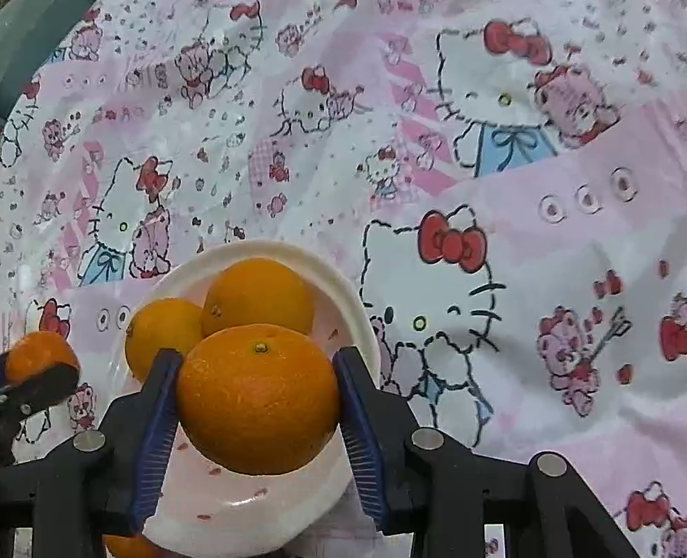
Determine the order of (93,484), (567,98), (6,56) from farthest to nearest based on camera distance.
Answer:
(6,56) > (567,98) > (93,484)

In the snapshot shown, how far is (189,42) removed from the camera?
1.226 ft

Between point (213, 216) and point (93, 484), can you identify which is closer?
point (93, 484)

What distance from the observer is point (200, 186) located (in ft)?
1.040

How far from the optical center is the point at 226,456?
0.097 metres

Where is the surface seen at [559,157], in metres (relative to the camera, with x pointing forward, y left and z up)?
(0.214, -0.125, 0.064)

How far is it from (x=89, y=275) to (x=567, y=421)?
0.362m

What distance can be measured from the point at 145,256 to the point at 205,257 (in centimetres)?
7.3

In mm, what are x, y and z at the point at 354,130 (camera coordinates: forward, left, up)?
(287, -10, 102)

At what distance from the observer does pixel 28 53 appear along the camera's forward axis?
41.2 cm

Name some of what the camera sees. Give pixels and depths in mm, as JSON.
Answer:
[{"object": "bigger mandarin", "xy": [258, 408], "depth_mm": 96}, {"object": "pink cartoon-cat cloth", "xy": [554, 136], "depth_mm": 219}]

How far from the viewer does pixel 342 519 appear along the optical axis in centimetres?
19.3

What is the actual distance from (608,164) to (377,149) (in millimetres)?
148

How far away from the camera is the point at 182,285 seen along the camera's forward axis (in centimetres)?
28.3

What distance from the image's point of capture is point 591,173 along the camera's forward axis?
0.201m

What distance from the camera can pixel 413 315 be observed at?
219mm

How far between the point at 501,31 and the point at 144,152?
0.331m

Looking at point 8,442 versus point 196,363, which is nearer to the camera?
point 196,363
